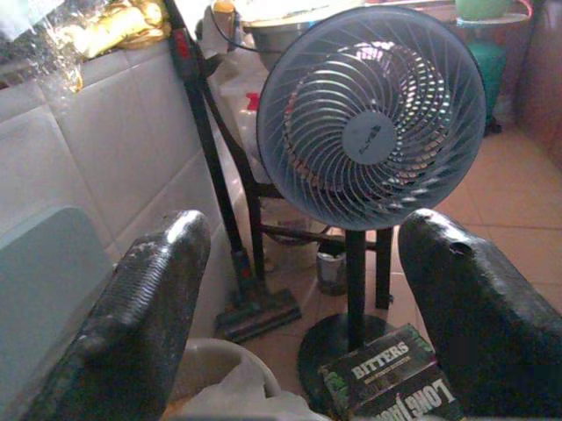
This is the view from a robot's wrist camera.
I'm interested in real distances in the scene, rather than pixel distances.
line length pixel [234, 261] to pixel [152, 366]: 93 centimetres
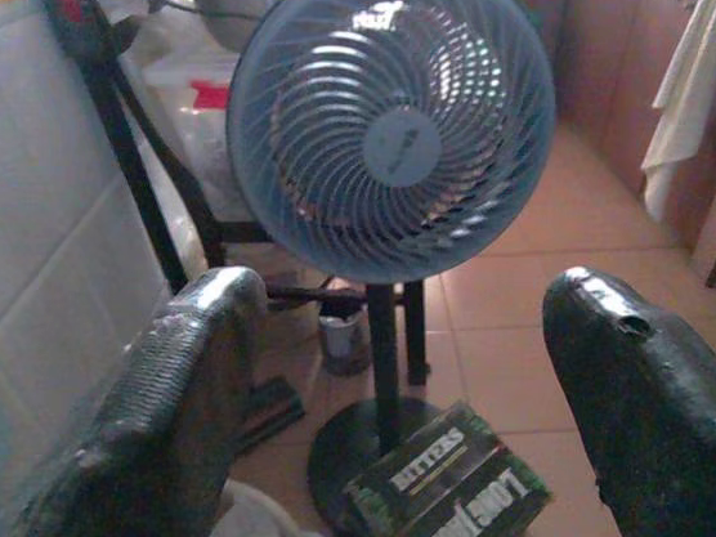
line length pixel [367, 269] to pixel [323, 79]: 15 centimetres
